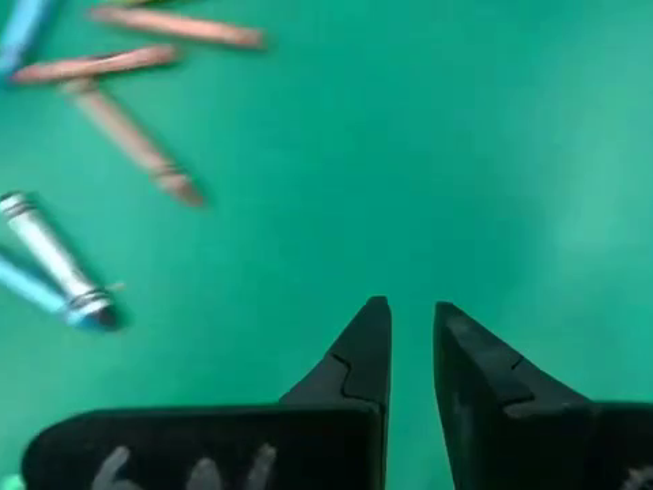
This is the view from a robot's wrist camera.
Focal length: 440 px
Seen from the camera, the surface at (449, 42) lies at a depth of 18.2 cm.
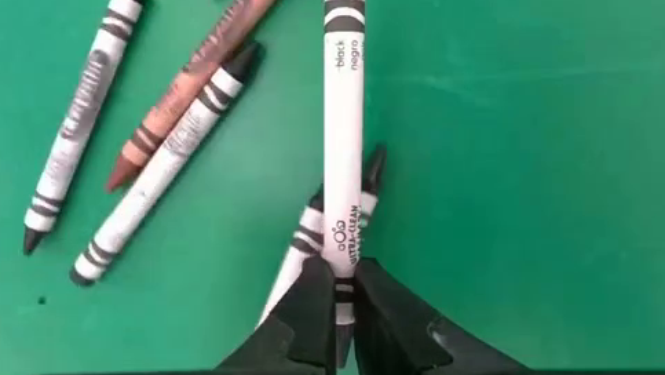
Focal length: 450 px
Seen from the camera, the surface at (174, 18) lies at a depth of 12.8 cm.
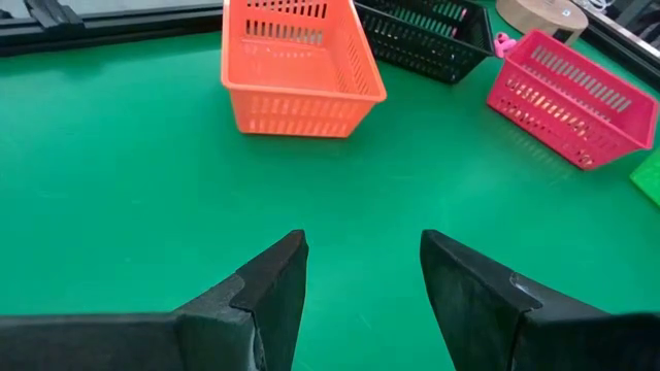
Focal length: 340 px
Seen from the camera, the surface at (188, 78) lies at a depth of 28.7 cm.
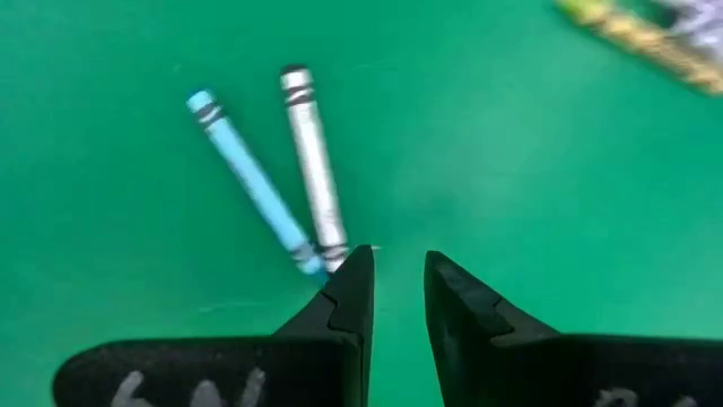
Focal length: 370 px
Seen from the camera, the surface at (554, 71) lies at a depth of 15.9 cm.
